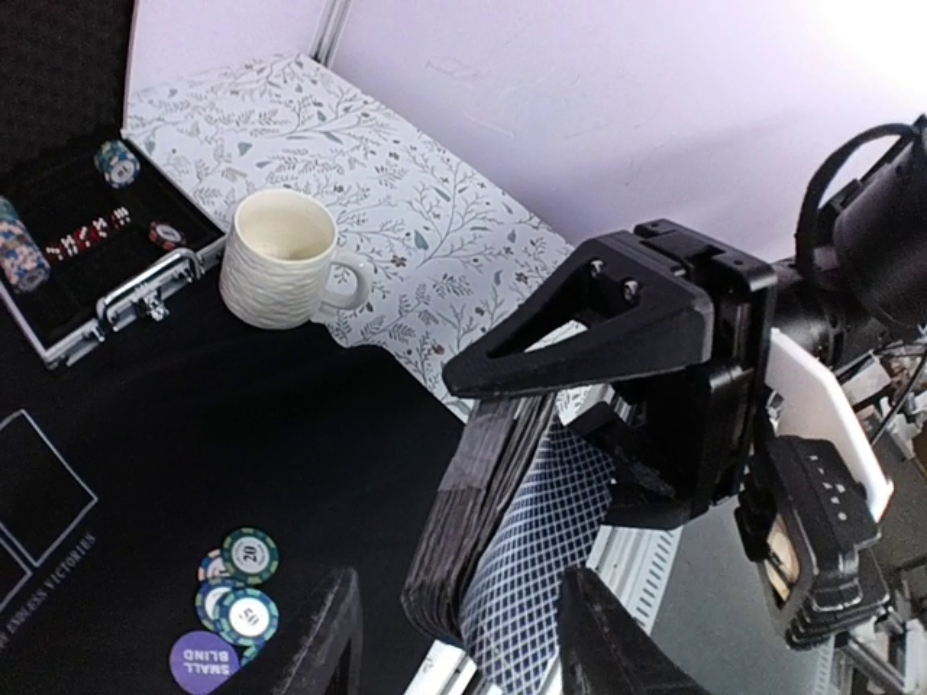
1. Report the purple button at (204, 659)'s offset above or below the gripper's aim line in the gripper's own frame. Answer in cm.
down: 20.5 cm
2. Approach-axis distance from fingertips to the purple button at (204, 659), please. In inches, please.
roughly 2.7 in
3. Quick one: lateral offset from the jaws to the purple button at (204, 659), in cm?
left: 16.6 cm
